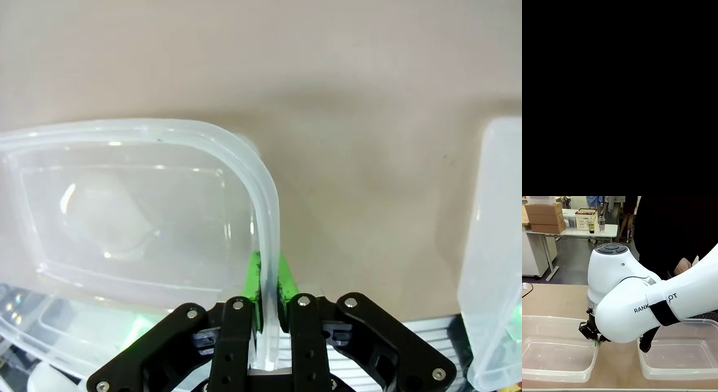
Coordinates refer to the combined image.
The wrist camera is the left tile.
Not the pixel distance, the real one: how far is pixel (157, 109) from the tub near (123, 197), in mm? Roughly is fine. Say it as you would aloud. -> Eighty millimetres.
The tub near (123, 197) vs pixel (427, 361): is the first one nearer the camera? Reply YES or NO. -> NO.
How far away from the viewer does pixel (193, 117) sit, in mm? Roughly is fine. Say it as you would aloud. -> Two hundred millimetres.
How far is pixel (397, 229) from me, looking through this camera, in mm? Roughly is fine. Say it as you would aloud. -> Two hundred nine millimetres.
